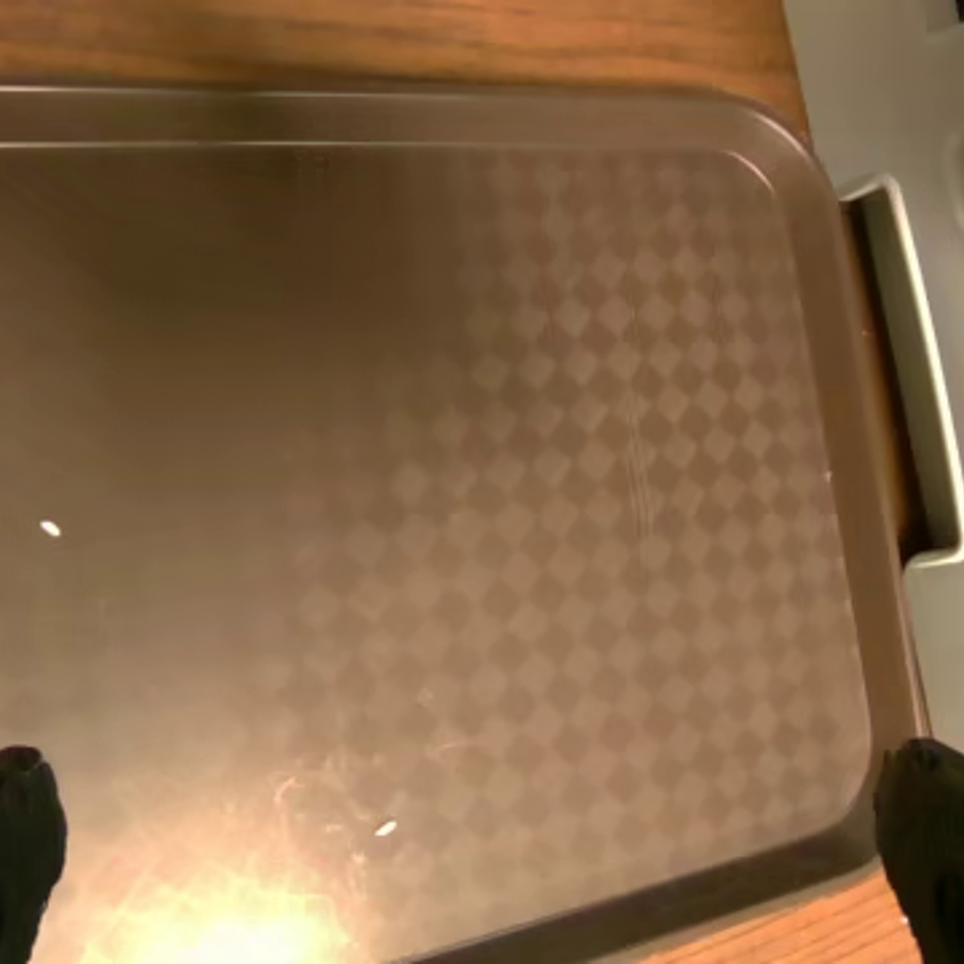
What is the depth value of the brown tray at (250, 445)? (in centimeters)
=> 27.7 centimeters
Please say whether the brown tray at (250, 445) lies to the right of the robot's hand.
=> no
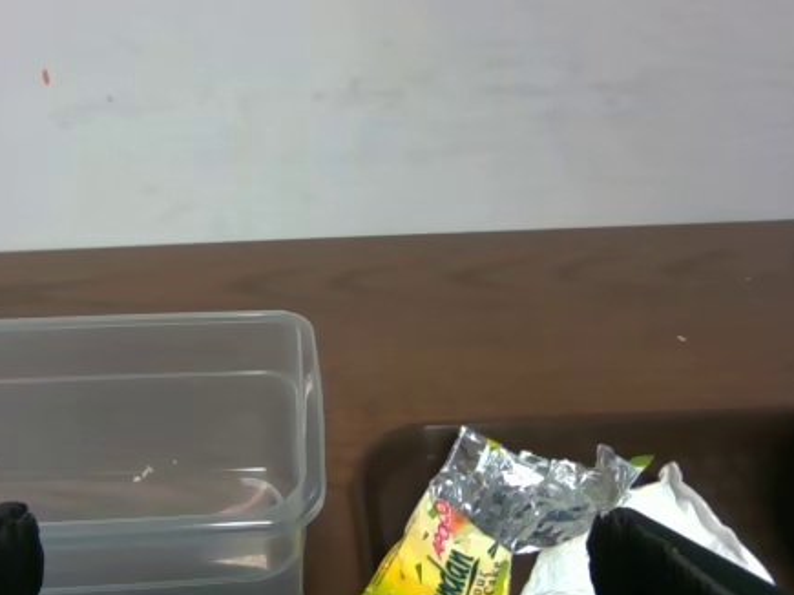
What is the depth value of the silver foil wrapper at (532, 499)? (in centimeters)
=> 28.9 centimeters
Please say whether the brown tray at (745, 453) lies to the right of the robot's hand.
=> yes
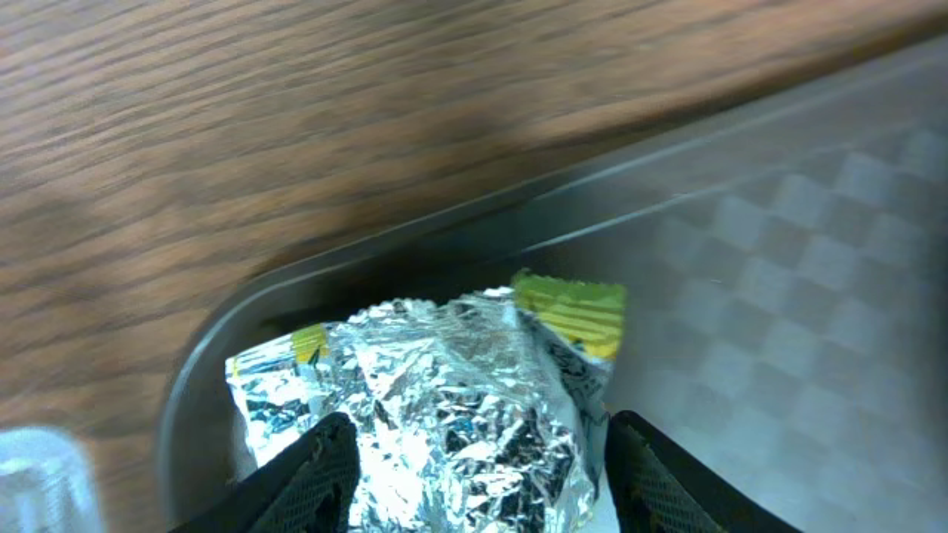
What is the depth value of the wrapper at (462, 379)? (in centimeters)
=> 8.9 centimeters
